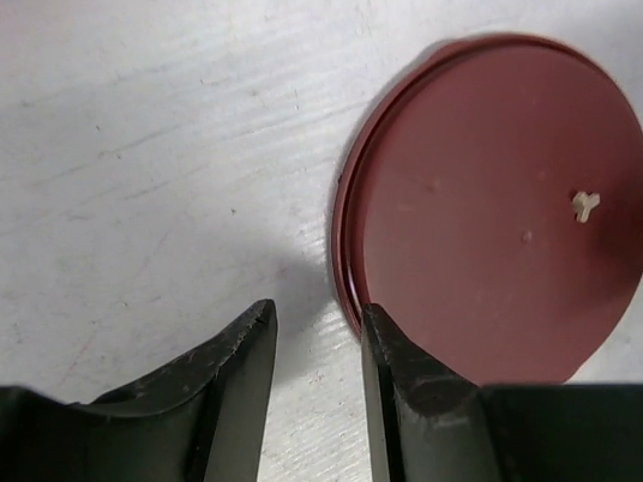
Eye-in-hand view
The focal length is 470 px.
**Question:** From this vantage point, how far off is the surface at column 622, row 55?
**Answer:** Approximately 18.7 cm.

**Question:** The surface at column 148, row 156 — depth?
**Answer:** Approximately 14.3 cm.

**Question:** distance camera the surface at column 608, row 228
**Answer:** Approximately 18.6 cm.

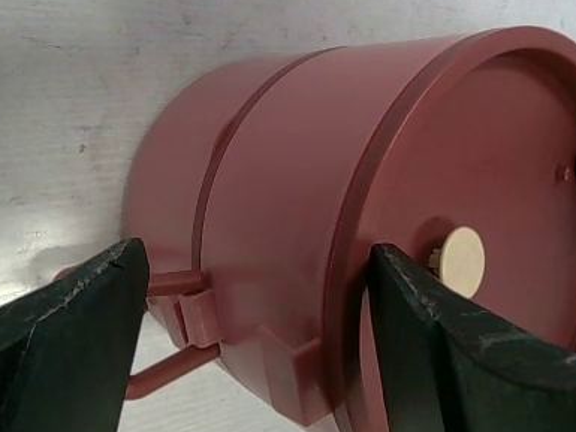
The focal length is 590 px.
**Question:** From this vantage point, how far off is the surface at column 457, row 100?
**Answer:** Approximately 15.9 cm.

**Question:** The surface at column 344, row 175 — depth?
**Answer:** Approximately 14.0 cm.

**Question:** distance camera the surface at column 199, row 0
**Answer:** Approximately 24.9 cm.

